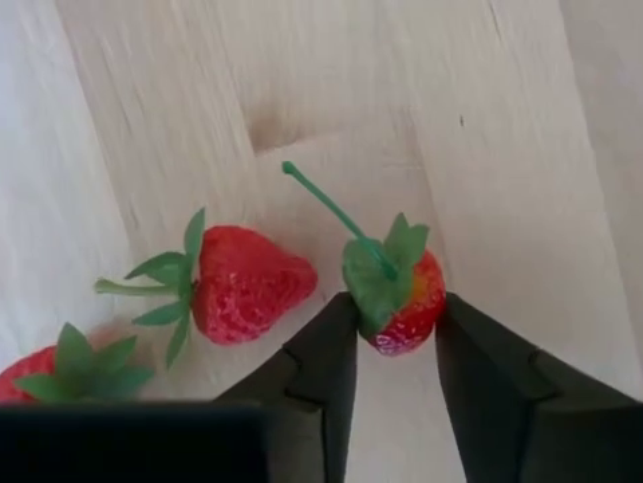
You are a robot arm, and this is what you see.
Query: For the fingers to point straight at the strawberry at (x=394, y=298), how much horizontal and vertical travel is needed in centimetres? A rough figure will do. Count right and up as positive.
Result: [+0, +1]
